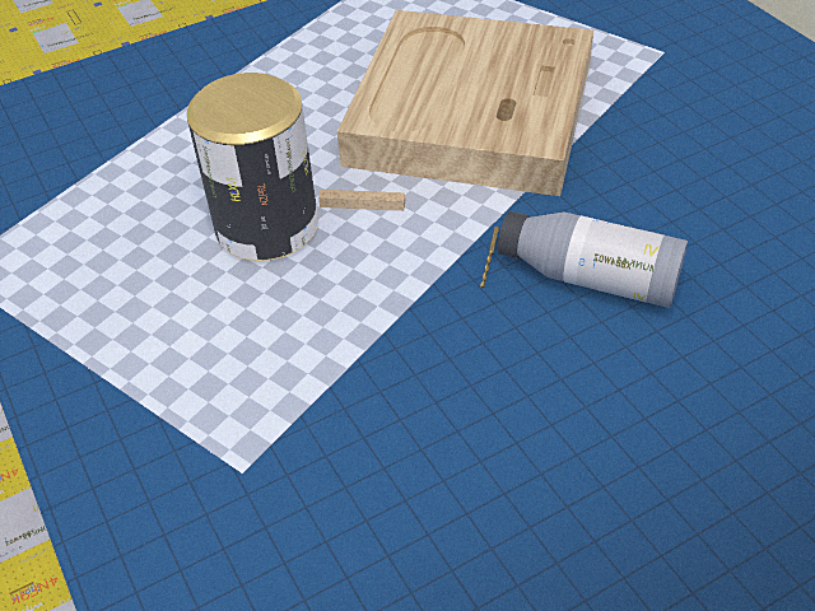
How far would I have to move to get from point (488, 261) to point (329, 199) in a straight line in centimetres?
12.9
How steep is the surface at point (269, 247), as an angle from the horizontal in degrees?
90
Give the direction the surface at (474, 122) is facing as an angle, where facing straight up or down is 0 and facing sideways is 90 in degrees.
0
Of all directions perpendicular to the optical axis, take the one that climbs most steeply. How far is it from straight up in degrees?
47
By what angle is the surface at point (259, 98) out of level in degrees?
0
